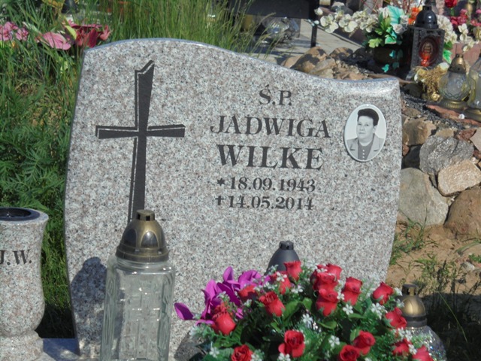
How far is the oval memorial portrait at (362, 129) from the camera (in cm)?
269.0
